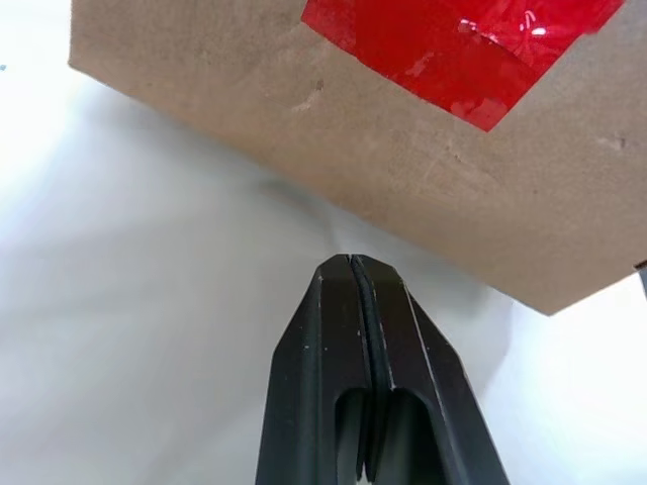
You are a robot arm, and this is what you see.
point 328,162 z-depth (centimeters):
9.1
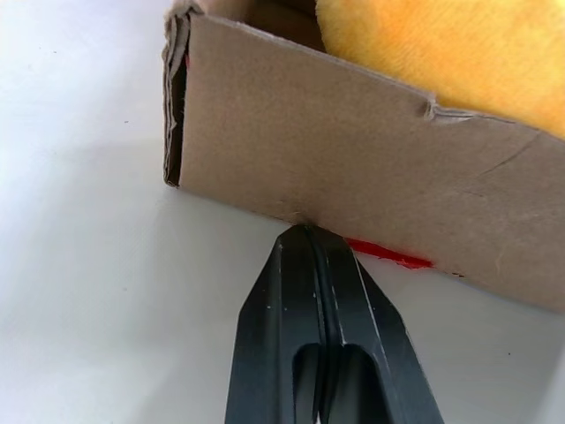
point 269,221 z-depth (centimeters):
10.2
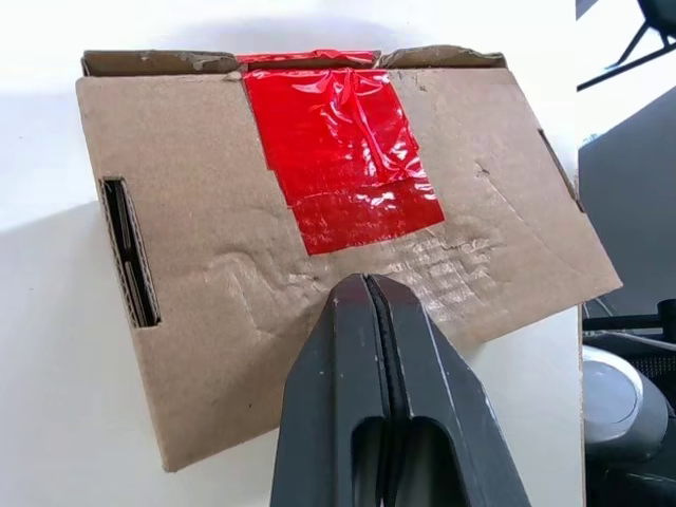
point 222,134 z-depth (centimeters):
11.0
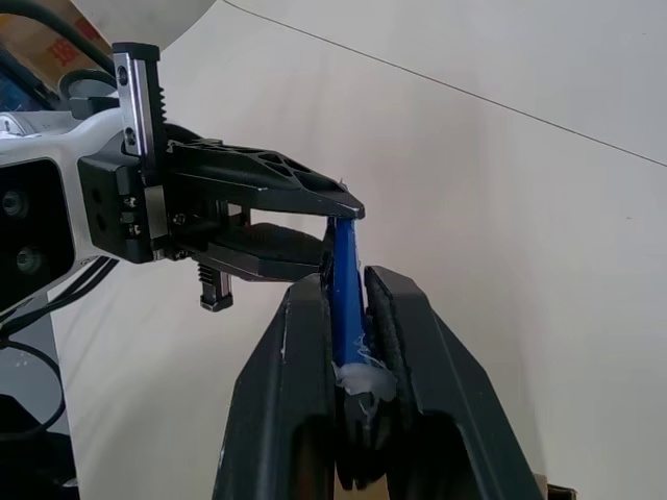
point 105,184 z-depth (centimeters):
13.5
